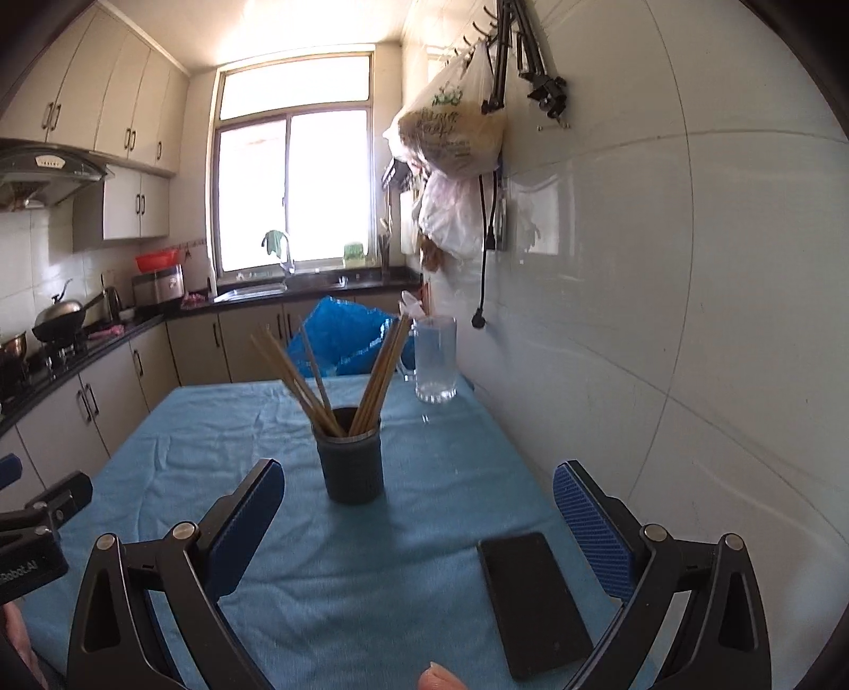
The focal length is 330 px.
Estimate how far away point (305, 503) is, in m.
0.365
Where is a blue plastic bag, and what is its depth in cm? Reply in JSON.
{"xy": [346, 334], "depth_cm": 96.5}
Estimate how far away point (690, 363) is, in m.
0.256
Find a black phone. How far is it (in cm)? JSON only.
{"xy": [537, 617], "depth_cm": 21.1}
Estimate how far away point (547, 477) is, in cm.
57.4
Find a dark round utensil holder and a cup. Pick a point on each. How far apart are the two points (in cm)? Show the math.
Dark round utensil holder: pixel (352, 465), depth: about 34.3 cm
Cup: pixel (434, 331), depth: about 57.3 cm
Gap in the image plane: about 19.9 cm
Depth gap = 57.3 - 34.3 = 23.0 cm
Distance = sqrt(gap in the image plane^2 + depth gap^2) = sqrt(19.9^2 + 23.0^2) = 30.4 cm
